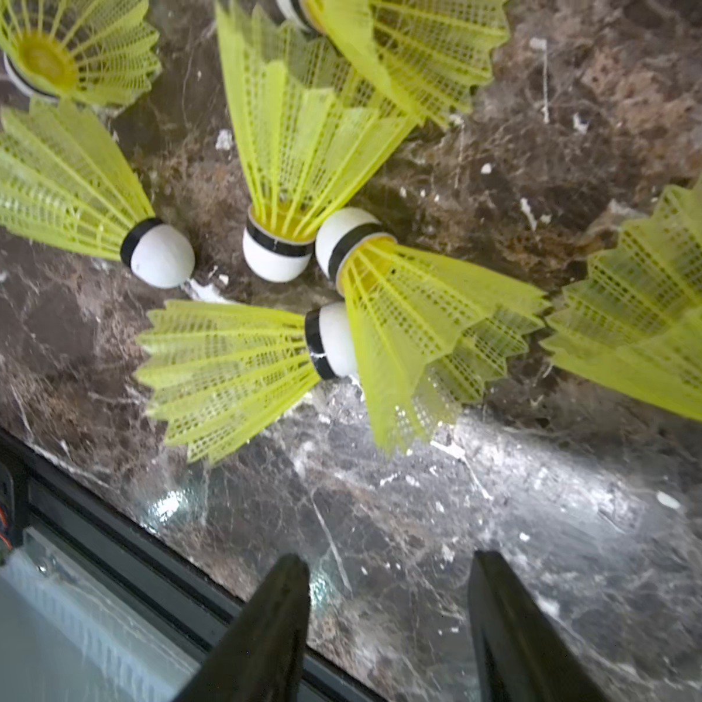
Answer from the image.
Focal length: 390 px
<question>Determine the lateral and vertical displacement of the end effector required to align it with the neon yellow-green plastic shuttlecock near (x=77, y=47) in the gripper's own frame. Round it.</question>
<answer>left 15 centimetres / up 13 centimetres</answer>
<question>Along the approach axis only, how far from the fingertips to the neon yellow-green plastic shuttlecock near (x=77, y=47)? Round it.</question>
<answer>17 centimetres</answer>
